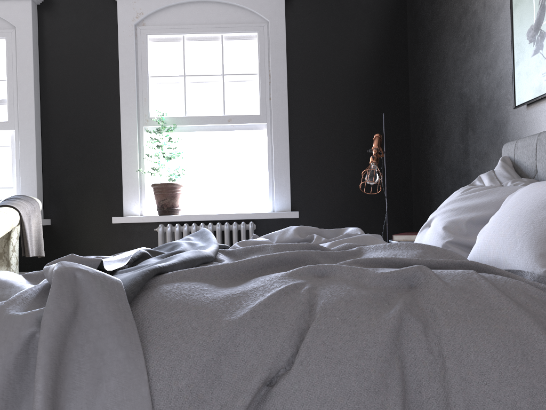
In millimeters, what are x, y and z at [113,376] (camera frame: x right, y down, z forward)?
(-380, 384, 1125)

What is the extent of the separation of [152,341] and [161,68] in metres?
4.58

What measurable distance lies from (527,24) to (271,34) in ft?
9.61

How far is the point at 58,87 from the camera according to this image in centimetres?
532

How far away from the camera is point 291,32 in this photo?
5355 millimetres

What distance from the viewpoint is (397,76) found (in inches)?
212

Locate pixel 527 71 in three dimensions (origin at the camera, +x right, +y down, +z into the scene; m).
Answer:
(1.55, -0.87, 2.89)

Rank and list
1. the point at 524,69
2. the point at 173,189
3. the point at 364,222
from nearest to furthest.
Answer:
1. the point at 524,69
2. the point at 173,189
3. the point at 364,222

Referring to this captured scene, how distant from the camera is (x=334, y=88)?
5.36 metres

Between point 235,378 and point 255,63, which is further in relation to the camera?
point 255,63

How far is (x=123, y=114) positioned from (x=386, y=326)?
182 inches

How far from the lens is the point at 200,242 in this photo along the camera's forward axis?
8.02 feet

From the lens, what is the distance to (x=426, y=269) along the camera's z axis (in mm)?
1437

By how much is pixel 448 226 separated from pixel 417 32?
3.39 meters

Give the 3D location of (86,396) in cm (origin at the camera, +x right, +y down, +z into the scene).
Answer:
(-43, 42, 109)

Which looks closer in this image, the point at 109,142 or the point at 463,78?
the point at 463,78

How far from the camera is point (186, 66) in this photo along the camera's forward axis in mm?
5254

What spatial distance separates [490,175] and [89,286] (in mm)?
2378

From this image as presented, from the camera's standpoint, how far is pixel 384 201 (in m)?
5.37

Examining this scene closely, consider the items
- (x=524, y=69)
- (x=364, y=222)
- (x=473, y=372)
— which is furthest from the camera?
(x=364, y=222)

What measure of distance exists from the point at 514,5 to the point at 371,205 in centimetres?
269

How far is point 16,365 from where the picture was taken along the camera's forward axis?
42.8 inches

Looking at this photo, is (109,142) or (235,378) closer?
(235,378)
